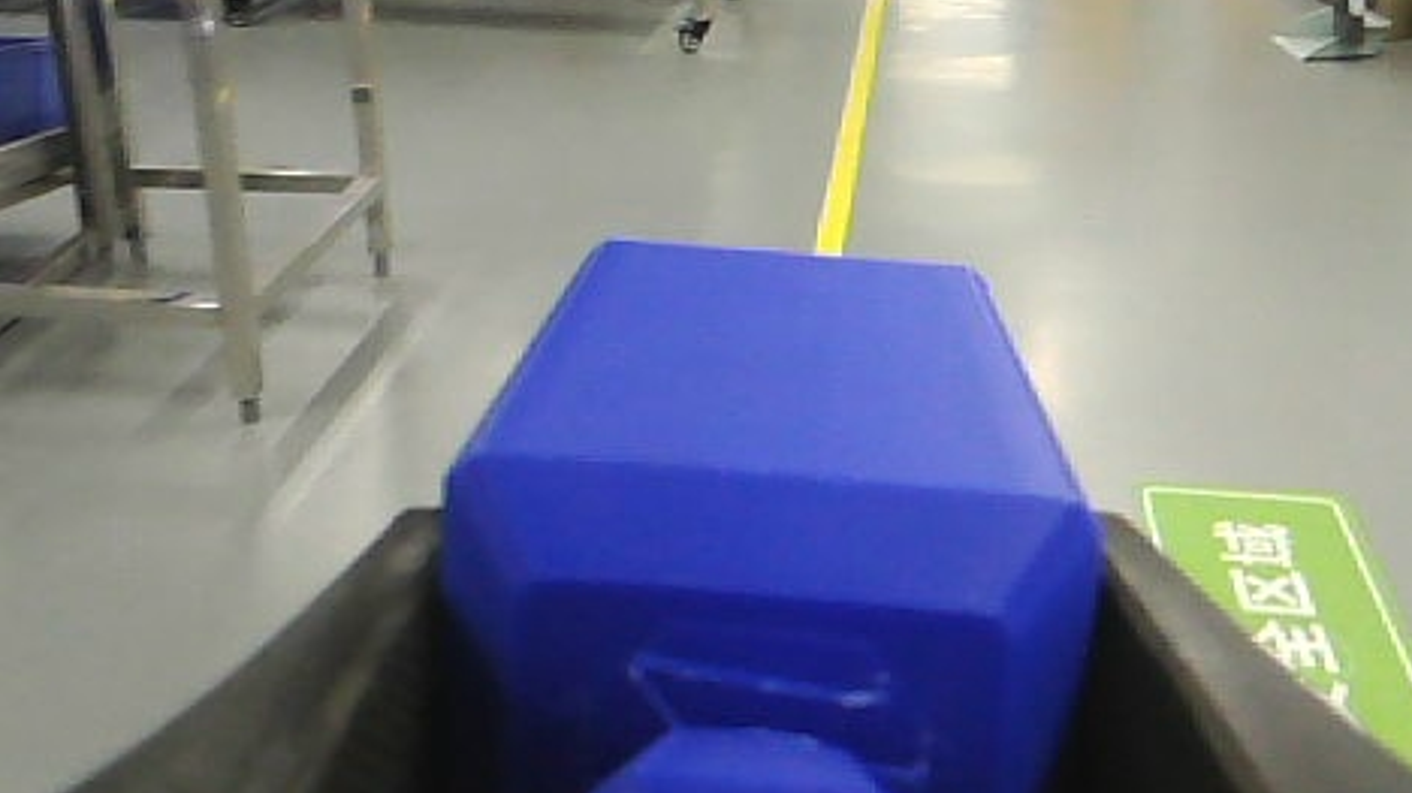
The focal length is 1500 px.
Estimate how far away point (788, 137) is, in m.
3.556
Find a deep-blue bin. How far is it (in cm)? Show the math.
Position in the image: (764, 492)
Opposite edges: (450, 614), (1089, 623)
Size in pixels = √((1089 - 450)² + (623 - 614)²) = 639 px
Physical size ≈ 4.3 cm
Depth = focal length · physical size / size in pixels = 1500 · 4.3 / 639 = 10.1 cm
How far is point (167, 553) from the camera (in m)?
1.919
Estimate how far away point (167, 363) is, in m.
2.428
